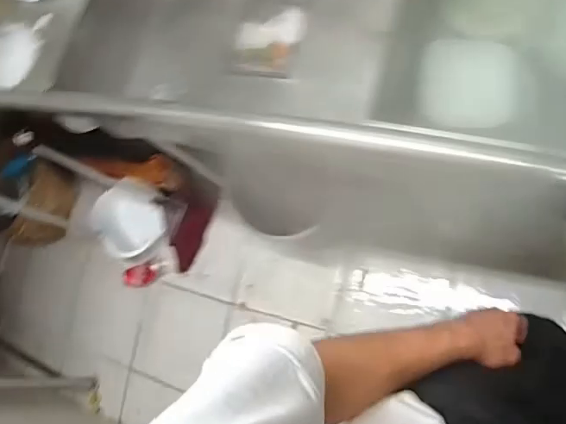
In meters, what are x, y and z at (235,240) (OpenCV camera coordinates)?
(-0.140, 0.084, 1.564)

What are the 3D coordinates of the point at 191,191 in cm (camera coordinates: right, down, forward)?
(-27.6, -6.1, 158.6)

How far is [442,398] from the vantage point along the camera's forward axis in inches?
17.45

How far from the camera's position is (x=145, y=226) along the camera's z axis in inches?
64.31

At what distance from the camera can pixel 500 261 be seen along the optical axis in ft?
4.186

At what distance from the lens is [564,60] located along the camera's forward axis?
2.479 ft

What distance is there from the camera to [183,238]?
1604mm

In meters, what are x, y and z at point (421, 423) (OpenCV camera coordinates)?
(0.109, 0.176, 0.404)

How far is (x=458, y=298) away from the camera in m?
1.328

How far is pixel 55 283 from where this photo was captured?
1795mm

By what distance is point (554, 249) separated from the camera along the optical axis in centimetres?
118.4

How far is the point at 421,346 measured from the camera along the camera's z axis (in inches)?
18.67
